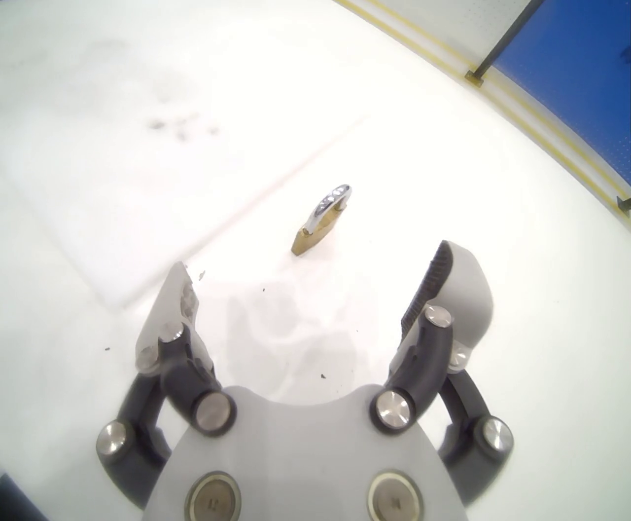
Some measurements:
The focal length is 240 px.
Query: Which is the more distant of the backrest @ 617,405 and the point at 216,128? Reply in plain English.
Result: I can't find the backrest in this picture.
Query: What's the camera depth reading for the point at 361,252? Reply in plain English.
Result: Approximately 20.7 centimeters.
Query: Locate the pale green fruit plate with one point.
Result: I'd need a view that shows the pale green fruit plate, and this one doesn't.
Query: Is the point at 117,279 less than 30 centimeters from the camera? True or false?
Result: true
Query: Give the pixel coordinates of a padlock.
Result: 322,222
